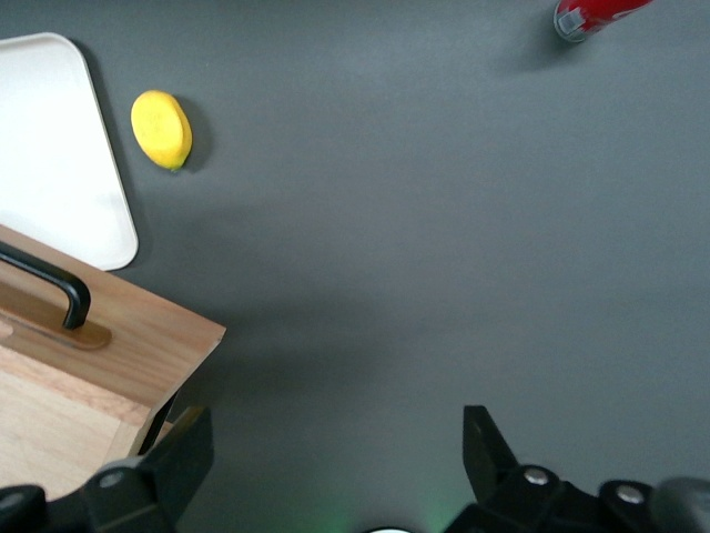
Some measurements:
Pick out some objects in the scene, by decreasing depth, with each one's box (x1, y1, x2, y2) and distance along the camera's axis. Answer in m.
- white tray: [0, 33, 138, 270]; 0.515 m
- yellow lemon: [131, 90, 192, 170]; 0.464 m
- wooden box: [0, 225, 225, 500]; 0.246 m

